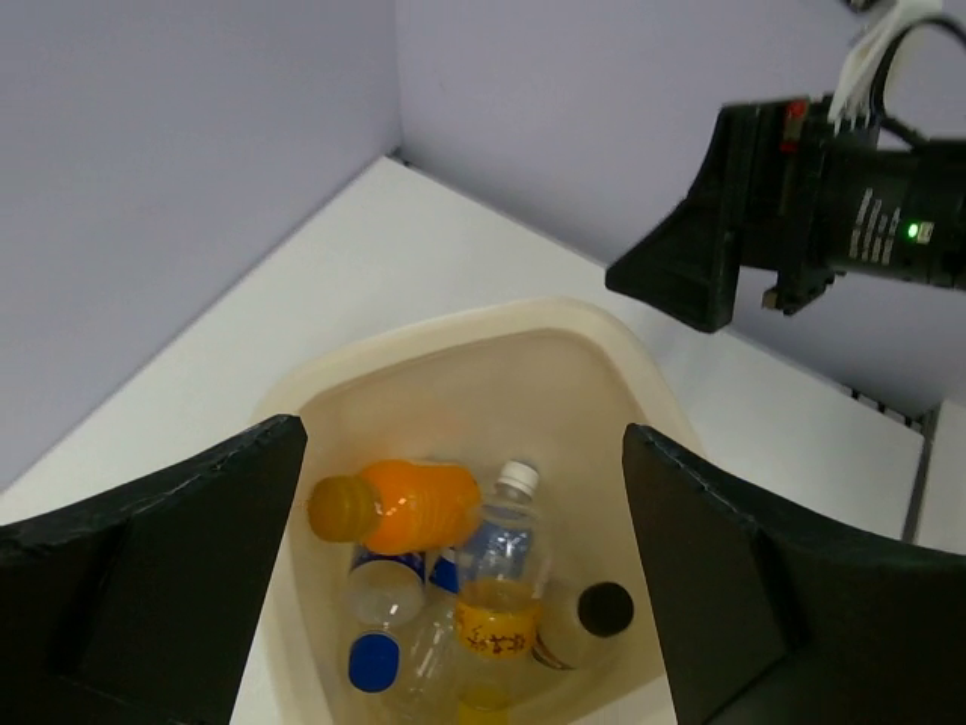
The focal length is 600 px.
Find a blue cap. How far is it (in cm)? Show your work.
Pixel: (375, 662)
Endpoints: (374, 632), (374, 692)
Apparent size = 692 − 632 = 60 px
True size ≈ 3.3 cm
Distance from the camera = focal length × true size / apparent size = 600 × 3.3 / 60 = 33.0 cm
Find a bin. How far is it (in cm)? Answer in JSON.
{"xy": [453, 325], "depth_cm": 30.8}
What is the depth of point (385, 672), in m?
0.351
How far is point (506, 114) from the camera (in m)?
0.662
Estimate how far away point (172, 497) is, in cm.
9.3
